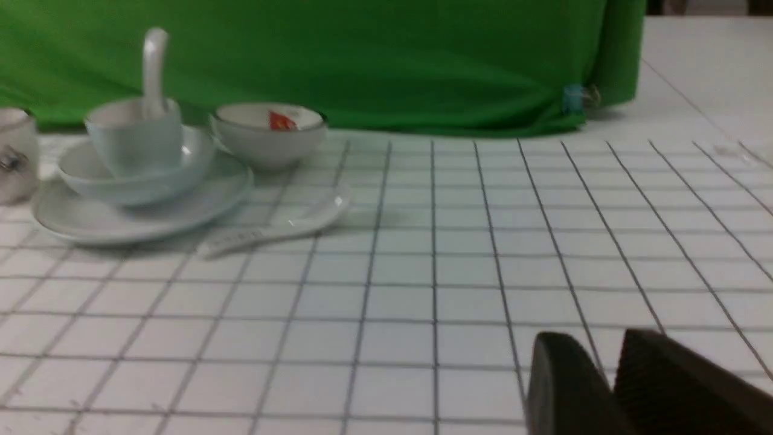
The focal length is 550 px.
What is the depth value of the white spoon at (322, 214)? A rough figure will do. 17 inches
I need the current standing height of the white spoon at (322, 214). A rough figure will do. 1 inch
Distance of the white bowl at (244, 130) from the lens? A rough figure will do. 19 inches
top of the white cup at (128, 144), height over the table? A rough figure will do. 3 inches
